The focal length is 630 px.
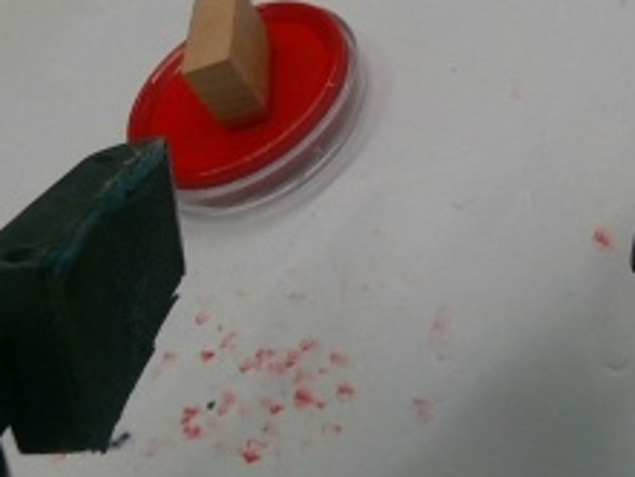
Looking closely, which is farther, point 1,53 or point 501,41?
point 1,53

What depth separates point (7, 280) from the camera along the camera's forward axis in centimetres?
7.2

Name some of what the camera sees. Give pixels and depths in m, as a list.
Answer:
- stamp block [228,53]: 0.165 m

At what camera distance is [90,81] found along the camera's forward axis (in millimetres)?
266

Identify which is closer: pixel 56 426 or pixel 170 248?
pixel 56 426

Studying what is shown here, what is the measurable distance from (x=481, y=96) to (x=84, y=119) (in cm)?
15.9

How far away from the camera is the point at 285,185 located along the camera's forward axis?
179mm

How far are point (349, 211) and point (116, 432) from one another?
0.265ft

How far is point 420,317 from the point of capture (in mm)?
142

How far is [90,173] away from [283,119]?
0.294ft

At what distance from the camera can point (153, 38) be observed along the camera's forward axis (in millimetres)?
264

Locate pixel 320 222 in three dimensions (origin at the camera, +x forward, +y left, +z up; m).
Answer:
(0.171, -0.001, 0.004)

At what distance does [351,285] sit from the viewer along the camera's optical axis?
15.6 cm

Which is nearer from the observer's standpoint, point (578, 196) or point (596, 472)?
point (596, 472)

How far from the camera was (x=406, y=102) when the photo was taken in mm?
183

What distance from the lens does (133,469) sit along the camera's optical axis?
0.153 metres

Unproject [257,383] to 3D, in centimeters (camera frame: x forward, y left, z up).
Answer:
(15.2, 1.4, -3.4)

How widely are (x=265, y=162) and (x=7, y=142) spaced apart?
147 mm
